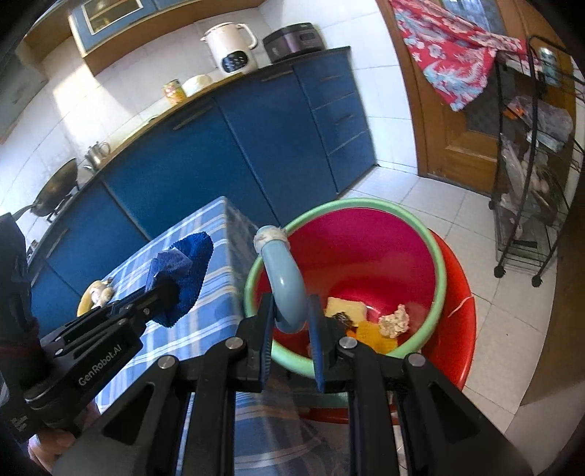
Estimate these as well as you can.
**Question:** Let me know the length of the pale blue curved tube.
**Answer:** 5.8 centimeters

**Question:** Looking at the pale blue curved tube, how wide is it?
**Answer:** 1.8 centimeters

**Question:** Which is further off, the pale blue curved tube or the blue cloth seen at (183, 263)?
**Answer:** the blue cloth

